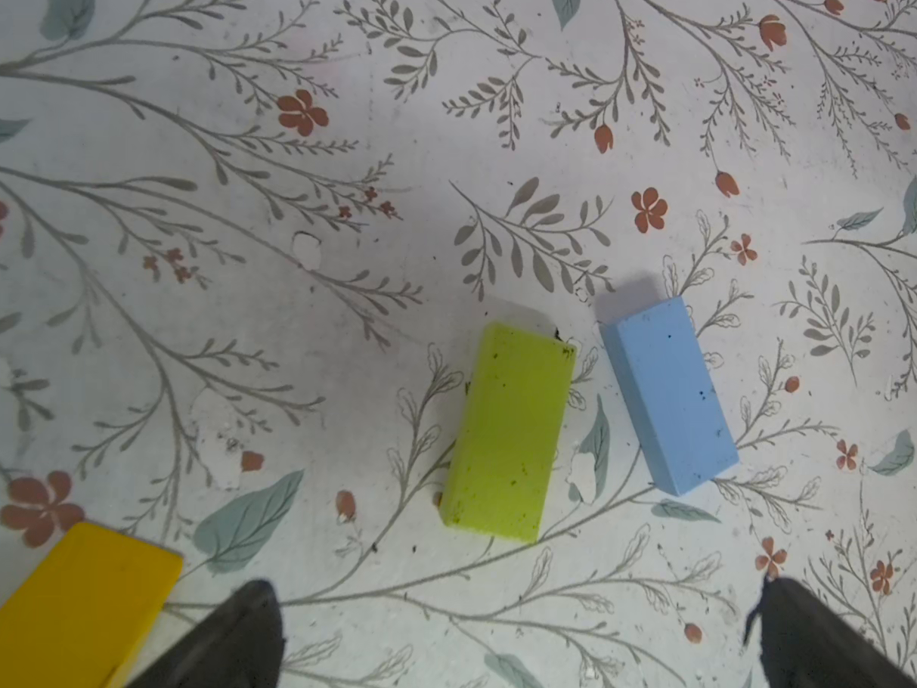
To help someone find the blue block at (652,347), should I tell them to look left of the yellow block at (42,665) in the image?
no
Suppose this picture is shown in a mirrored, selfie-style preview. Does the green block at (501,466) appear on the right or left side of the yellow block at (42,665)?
left
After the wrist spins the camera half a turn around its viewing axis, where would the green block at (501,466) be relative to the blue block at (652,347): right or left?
right
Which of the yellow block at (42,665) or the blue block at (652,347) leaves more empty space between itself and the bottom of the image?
the blue block
